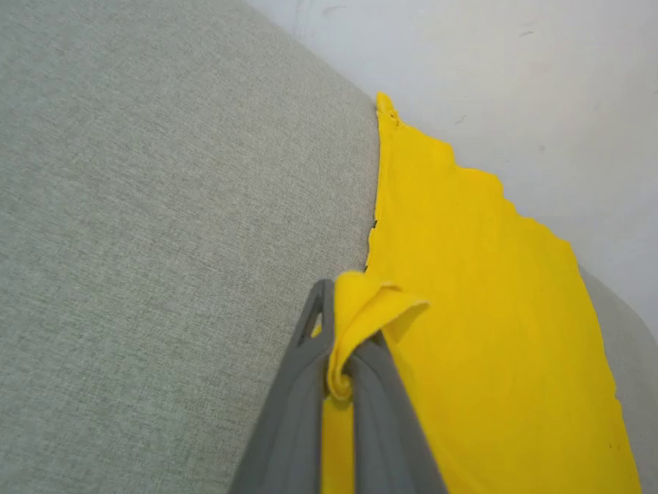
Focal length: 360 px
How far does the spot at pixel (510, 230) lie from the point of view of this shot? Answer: 15.2 inches
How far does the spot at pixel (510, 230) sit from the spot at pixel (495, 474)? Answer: 9.9 inches
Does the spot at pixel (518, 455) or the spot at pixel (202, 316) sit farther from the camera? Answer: the spot at pixel (518, 455)
